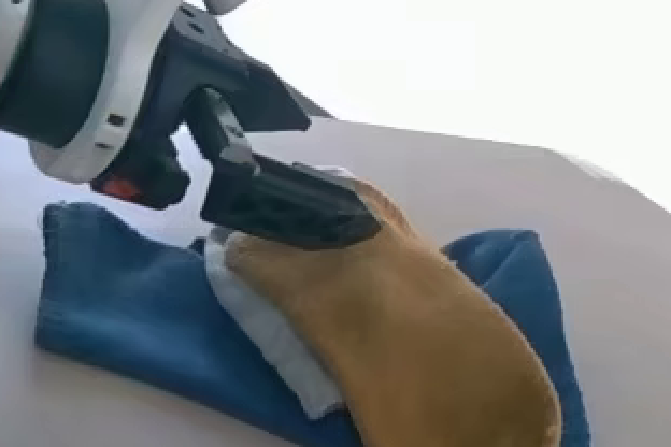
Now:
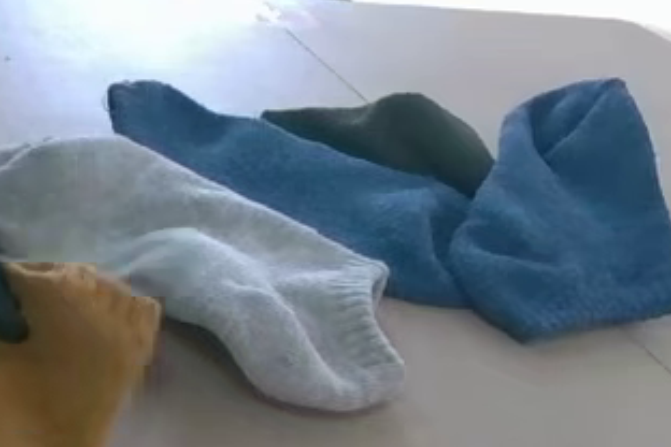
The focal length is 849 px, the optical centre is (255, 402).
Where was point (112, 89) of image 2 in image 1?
[49, 209]
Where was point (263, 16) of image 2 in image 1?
hidden
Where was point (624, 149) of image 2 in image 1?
[536, 304]
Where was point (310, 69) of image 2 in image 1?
hidden
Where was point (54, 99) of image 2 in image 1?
out of view
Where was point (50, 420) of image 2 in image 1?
out of view
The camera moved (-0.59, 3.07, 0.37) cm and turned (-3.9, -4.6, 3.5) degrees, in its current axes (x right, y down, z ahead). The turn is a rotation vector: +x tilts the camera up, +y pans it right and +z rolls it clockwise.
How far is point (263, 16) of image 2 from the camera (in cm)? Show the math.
Same point in image 1: hidden, so can't triangulate
Depth by eye ≈ 54.3 cm
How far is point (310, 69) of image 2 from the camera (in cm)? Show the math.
Same point in image 1: hidden, so can't triangulate
Depth by eye ≈ 48.0 cm
